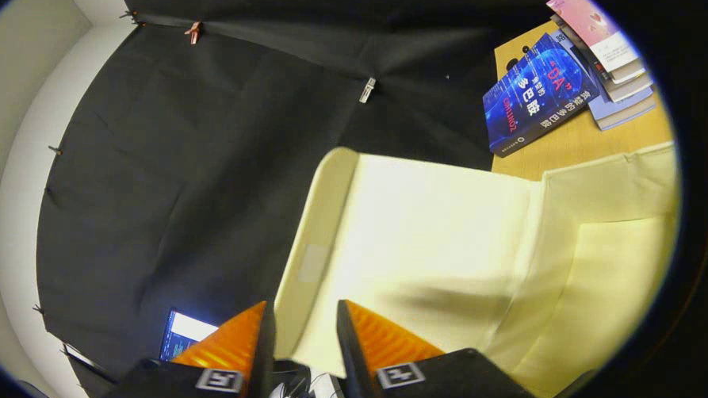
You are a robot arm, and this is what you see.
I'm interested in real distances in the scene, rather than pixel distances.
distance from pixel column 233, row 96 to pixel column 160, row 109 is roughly 11.8 inches
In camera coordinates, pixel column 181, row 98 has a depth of 28.9 inches.
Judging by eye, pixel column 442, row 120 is 32.9 inches from the camera.
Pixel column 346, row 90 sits 32.5 inches from the camera.
